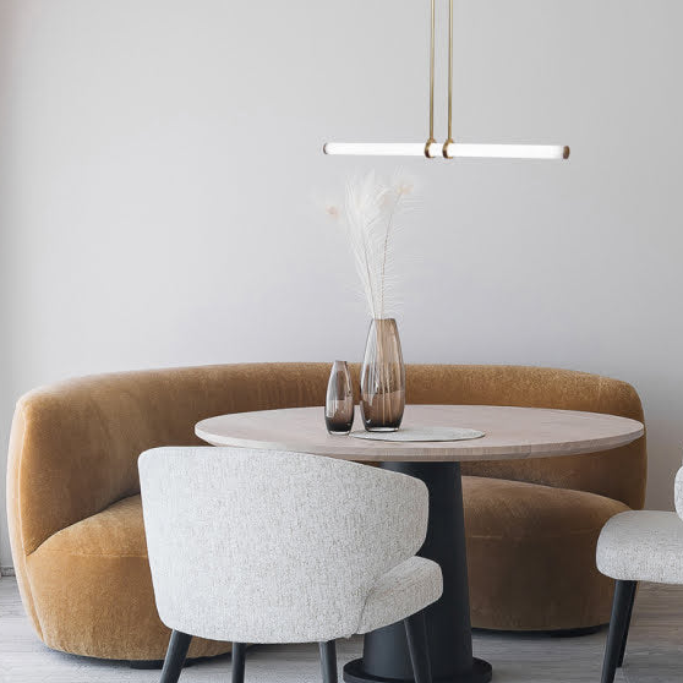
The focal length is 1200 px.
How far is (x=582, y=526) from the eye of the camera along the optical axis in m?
3.64

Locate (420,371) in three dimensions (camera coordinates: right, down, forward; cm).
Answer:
(28, 11, 429)

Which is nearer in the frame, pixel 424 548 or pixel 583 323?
pixel 424 548

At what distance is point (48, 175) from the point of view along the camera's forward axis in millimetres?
4556

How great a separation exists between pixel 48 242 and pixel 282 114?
1.01 metres

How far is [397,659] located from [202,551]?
0.89m

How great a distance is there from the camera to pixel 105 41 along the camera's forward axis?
14.9ft

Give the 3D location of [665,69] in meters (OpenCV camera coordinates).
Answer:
(1.21, -1.02, 4.39)

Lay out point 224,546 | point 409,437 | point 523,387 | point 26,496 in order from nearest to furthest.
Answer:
point 224,546 < point 409,437 < point 26,496 < point 523,387

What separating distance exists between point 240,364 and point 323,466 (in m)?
1.97

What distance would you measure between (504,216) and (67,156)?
167cm

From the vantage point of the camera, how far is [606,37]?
173 inches

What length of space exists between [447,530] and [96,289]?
6.59ft

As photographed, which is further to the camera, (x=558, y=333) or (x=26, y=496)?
(x=558, y=333)

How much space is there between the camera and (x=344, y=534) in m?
2.40

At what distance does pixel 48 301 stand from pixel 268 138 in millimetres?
1035

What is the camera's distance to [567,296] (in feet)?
14.6

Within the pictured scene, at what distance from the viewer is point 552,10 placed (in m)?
4.40

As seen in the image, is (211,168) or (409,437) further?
(211,168)

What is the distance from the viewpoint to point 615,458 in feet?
13.1

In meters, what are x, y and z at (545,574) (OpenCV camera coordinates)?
(0.62, 0.71, 3.64)

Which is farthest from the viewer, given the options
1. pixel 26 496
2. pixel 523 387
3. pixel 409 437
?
pixel 523 387

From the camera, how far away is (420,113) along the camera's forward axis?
175 inches
